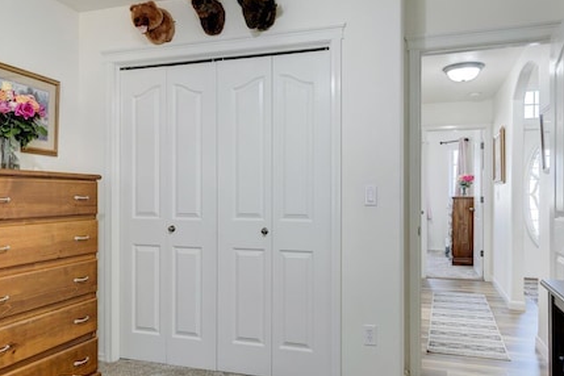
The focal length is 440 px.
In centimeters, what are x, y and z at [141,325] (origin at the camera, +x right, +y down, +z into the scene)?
(-98, 96, 303)

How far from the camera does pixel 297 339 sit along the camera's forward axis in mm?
2658

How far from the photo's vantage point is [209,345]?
2846 mm

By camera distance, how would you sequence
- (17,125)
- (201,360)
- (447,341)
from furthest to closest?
(447,341)
(201,360)
(17,125)

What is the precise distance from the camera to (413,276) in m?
2.75

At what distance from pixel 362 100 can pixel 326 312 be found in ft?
4.14

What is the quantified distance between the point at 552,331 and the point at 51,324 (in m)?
2.31

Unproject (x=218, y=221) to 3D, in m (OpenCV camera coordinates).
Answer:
(-0.41, 0.22, 2.84)

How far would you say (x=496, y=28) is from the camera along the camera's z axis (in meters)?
2.57

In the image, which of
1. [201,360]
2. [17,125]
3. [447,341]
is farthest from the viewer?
[447,341]

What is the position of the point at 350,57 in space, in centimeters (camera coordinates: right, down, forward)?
(40, -76, 253)

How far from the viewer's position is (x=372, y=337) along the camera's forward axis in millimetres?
2462

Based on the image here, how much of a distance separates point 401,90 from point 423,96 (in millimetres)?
3673

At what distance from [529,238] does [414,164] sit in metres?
4.12

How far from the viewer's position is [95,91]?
3112 millimetres

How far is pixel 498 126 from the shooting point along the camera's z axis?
5.47 meters

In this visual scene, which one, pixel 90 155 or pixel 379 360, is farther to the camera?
pixel 90 155

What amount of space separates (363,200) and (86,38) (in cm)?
227

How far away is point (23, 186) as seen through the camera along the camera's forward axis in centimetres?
216

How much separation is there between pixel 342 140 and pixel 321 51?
56 centimetres

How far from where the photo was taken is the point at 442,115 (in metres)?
6.15

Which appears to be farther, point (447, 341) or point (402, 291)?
point (447, 341)

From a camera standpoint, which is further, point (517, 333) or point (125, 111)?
point (517, 333)
